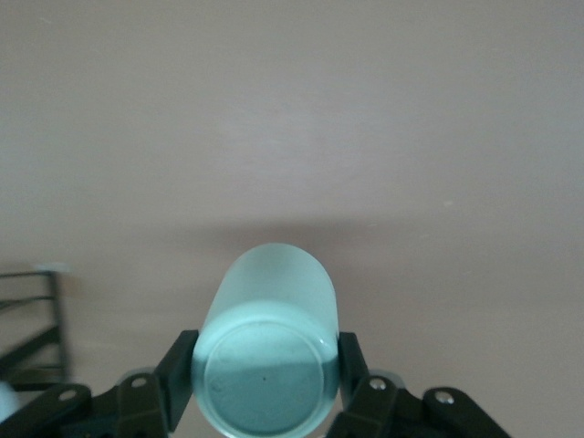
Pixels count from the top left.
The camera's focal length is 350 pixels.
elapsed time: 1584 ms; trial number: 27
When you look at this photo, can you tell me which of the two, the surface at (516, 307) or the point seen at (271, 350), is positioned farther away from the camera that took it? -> The surface at (516, 307)
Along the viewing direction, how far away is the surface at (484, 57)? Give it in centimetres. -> About 35.8 cm
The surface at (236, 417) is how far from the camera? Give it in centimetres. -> About 12.6 cm
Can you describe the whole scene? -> A black gripper has a pale aqua, rounded cylindrical object between its two fingers, seen against a plain greyish-beige surface. A dark frame with several bars is partly visible at the left edge.
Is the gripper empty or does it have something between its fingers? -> Something is between its fingers
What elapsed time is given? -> 1584 ms
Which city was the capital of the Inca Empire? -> Cusco was the capital of the Inca Empire.
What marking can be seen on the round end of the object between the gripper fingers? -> A circular ring
